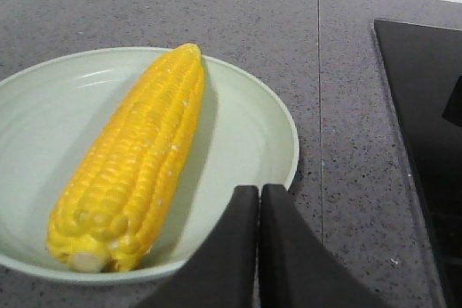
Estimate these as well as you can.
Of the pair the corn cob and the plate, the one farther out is the plate.
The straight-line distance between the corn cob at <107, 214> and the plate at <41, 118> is 13 cm.
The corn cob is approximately 5 cm in width.
